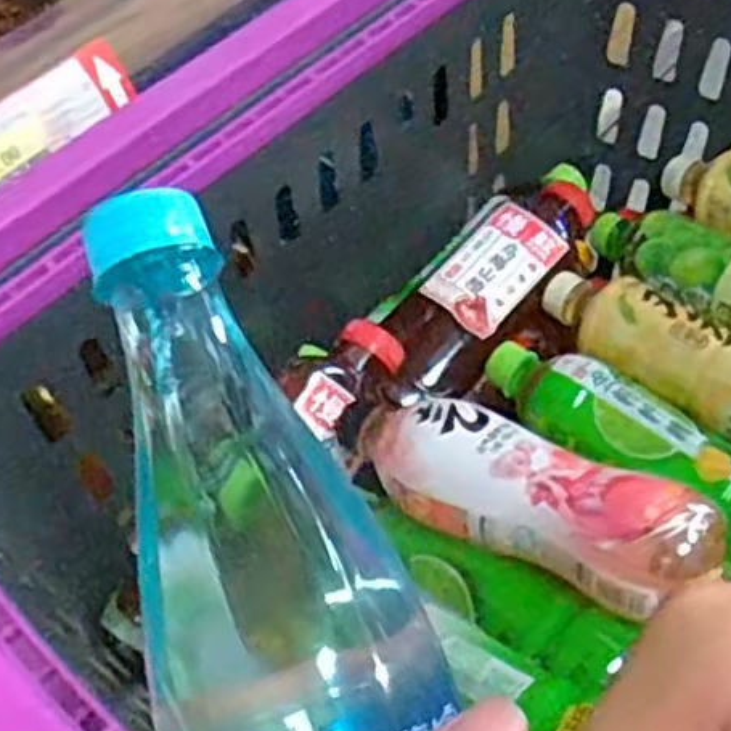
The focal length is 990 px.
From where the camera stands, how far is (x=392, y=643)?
0.732ft

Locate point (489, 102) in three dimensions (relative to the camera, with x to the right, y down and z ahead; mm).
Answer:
(87, -185, 686)

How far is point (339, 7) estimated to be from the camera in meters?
0.552

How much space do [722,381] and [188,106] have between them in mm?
325

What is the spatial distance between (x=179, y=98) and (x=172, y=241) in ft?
0.923

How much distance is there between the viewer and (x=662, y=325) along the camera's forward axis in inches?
22.41

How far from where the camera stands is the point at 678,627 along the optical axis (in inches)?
7.07

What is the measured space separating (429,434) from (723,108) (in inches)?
13.20

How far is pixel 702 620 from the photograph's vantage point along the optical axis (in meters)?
0.178

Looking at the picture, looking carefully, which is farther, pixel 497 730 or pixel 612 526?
pixel 612 526

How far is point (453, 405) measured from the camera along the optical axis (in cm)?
50.4

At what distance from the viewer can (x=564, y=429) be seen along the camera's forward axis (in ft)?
1.828

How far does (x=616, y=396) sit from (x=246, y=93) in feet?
0.858

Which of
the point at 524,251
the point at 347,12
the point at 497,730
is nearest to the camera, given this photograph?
the point at 497,730

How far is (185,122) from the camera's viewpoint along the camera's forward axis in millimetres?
506

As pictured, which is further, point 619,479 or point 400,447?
point 400,447

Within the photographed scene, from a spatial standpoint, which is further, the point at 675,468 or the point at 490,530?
the point at 675,468

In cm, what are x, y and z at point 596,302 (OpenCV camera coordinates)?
(14.3, -3.9, 59.8)

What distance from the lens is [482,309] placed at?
0.629 meters

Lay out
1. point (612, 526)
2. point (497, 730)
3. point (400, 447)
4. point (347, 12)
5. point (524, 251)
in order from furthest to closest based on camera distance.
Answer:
point (524, 251)
point (347, 12)
point (400, 447)
point (612, 526)
point (497, 730)

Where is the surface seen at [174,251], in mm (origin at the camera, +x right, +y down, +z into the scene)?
(-47, -28, 248)

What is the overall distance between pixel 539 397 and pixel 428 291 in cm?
10.9

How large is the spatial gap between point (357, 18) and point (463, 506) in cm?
28.1
